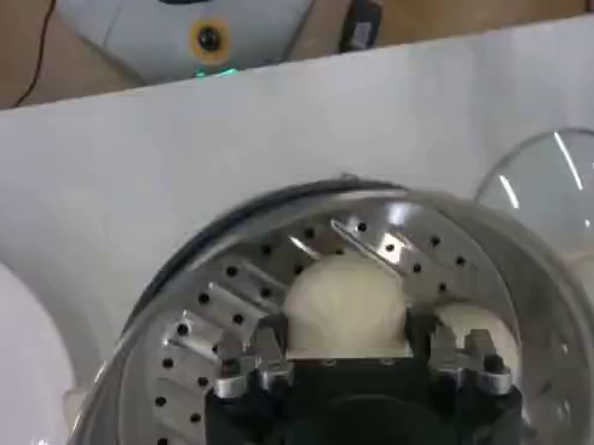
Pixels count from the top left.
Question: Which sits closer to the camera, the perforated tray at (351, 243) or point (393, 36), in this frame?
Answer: The perforated tray at (351, 243).

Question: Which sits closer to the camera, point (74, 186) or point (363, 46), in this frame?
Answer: Point (74, 186).

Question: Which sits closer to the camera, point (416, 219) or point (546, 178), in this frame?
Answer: Point (416, 219).

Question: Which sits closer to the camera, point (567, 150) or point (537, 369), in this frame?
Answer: Point (537, 369).

